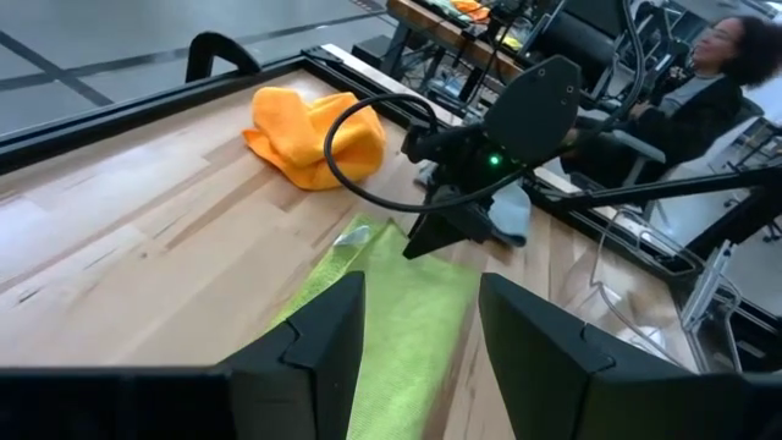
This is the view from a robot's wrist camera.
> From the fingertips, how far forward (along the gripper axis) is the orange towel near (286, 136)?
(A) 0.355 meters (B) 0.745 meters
A
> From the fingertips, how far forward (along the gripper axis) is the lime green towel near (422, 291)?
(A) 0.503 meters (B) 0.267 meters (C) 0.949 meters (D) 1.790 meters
B
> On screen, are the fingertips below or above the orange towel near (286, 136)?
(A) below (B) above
A
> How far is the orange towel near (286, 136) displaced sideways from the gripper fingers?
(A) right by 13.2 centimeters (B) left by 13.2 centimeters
B
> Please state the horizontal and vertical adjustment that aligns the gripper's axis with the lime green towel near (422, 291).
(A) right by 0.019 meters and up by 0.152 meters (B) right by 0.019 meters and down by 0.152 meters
B
